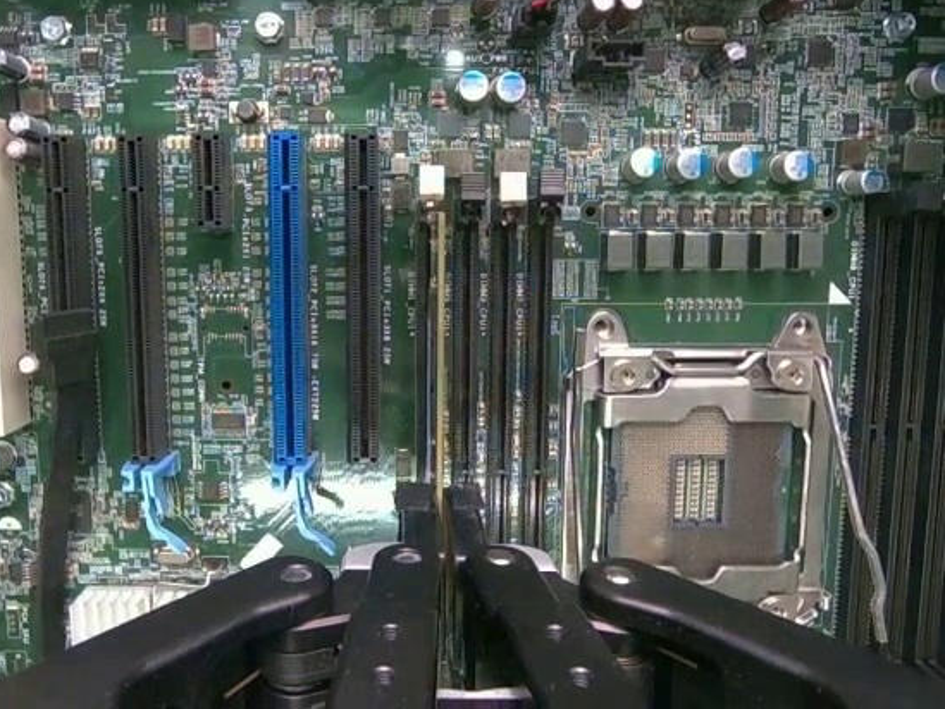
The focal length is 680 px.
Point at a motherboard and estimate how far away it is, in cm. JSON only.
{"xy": [377, 243], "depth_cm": 18.5}
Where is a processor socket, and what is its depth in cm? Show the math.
Position in the image: (697, 468)
Edges: (567, 463), (829, 468)
Size in the image = sqrt((829 - 567)^2 + (468 - 463)^2) = 262 px
Physical size ≈ 7.6 cm
Depth = focal length * physical size / size in the image = 680 * 7.6 / 262 = 19.7 cm
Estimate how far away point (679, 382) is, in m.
0.19
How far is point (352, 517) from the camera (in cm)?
19.7
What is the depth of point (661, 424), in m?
0.19
